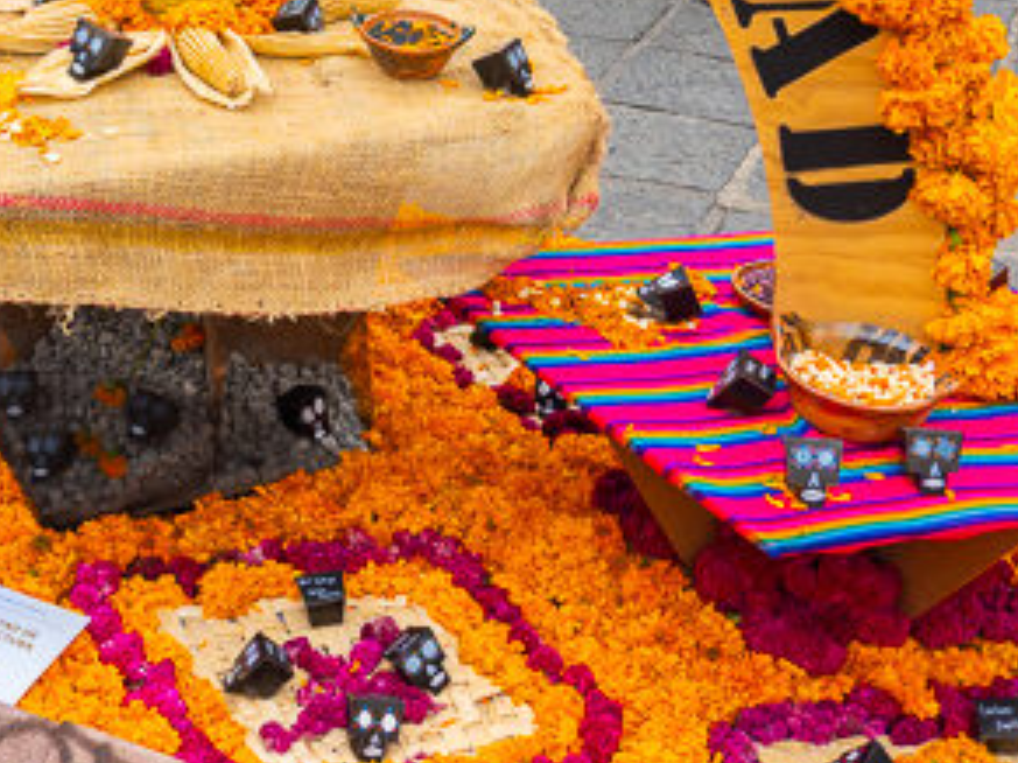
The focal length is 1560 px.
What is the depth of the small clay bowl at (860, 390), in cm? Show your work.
Opposite edges: (785, 380), (939, 392)
Real size ≈ 25.1 cm
Size in the image = √((939 − 785)² + (392 − 380)²) = 154 px
Depth = focal length × real size / size in the image = 1560 × 25.1 / 154 = 254.3 cm
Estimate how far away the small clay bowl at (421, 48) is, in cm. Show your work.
Opposite edges: (358, 31), (472, 31)
Real size ≈ 19.9 cm
Size in the image = 472 − 358 = 114 px
Depth = focal length × real size / size in the image = 1560 × 19.9 / 114 = 272.3 cm
